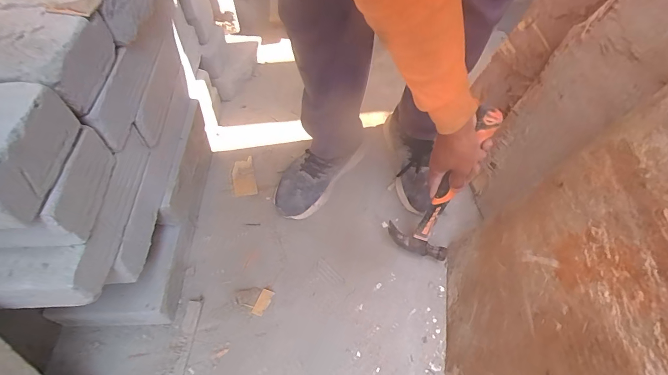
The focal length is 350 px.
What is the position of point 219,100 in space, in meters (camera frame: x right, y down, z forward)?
(-0.302, -0.230, 0.931)

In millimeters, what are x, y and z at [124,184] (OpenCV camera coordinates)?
(-317, -5, 535)

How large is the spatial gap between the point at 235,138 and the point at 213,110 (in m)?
0.12

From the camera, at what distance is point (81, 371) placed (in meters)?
0.62

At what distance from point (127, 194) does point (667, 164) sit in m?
0.69

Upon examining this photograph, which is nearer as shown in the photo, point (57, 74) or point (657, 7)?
point (57, 74)

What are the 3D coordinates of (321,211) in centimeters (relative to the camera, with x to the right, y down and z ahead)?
(-2.8, 5.5, 80.1)

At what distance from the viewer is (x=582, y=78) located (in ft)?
1.89

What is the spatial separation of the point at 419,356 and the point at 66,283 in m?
0.55

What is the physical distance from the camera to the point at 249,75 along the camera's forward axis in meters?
1.03

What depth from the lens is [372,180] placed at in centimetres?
85.6

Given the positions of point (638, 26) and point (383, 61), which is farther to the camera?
point (383, 61)

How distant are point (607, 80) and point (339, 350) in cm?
61.7

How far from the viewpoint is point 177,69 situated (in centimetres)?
72.8

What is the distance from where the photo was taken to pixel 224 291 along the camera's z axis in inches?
27.34

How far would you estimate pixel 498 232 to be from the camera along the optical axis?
59.2cm

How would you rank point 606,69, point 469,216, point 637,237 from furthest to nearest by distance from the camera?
point 469,216 → point 606,69 → point 637,237

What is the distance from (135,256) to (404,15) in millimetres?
509

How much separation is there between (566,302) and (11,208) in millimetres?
613

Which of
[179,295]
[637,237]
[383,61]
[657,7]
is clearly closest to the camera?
[637,237]

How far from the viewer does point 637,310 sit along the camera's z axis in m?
0.35

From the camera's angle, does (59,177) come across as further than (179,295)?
No

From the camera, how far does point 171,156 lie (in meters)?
0.67
